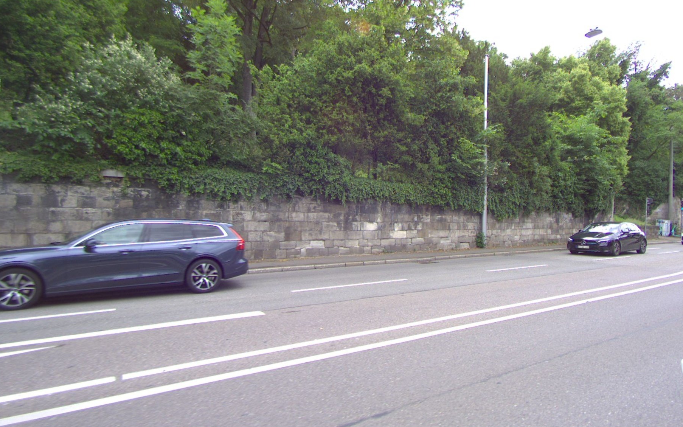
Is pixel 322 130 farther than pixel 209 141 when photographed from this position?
Yes

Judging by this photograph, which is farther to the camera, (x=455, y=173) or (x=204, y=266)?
(x=455, y=173)

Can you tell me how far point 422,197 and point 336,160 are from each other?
14.4 ft

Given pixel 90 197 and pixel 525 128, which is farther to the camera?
pixel 525 128

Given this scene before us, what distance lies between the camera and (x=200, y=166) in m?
11.0

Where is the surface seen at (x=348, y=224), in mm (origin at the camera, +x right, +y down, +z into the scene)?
(258, 384, 13718)

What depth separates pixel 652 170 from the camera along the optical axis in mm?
34152

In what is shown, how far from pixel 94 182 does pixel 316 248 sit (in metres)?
6.76

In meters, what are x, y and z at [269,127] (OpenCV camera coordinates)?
(-2.32, -2.65, 11.90)

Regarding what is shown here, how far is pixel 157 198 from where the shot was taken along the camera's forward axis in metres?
10.4

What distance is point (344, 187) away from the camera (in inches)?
530

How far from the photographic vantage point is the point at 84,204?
31.0ft

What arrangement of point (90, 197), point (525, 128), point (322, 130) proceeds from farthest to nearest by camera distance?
point (525, 128) → point (322, 130) → point (90, 197)

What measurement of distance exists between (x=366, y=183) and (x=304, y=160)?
2.64m

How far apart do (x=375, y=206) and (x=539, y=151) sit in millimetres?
10524

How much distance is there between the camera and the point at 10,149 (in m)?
8.72

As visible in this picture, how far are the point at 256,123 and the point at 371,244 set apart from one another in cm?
599

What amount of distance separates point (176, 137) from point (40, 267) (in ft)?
17.4

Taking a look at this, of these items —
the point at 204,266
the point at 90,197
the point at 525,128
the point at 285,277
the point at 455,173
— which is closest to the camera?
the point at 204,266

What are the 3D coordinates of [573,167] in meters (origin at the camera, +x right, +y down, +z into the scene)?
(13.45, -2.57, 21.69)

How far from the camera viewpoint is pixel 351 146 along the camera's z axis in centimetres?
1406

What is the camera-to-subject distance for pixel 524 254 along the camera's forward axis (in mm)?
14511

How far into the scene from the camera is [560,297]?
6.93 meters
